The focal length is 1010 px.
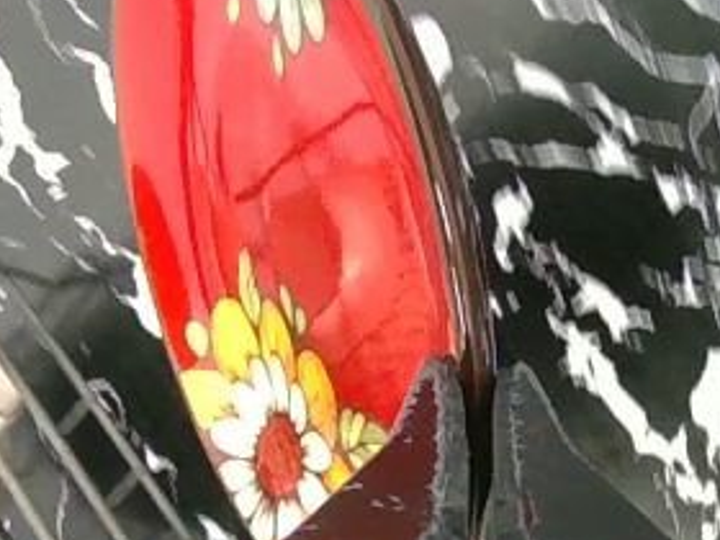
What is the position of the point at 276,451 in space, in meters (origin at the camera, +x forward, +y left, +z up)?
(0.226, 0.018, -0.040)

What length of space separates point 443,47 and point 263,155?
0.414 feet

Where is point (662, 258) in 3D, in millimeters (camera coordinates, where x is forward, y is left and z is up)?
(272, -84, 3)

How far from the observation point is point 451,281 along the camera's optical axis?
131 millimetres

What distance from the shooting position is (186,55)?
0.682ft

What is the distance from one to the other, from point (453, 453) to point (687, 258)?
18.3cm

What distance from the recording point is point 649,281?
0.273 m

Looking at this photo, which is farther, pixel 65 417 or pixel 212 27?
pixel 65 417

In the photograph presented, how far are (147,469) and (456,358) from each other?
0.814ft

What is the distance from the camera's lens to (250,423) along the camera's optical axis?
0.231m

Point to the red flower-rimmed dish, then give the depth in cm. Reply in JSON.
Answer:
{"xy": [284, 181], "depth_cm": 19.4}

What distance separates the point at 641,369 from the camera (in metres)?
0.274

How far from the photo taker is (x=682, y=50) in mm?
270

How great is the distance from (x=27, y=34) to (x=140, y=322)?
12.1 centimetres

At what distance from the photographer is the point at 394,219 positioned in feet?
0.538

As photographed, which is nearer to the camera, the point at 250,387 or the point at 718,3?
the point at 250,387

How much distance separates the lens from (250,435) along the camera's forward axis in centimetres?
23.3

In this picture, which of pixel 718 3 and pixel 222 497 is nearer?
pixel 718 3
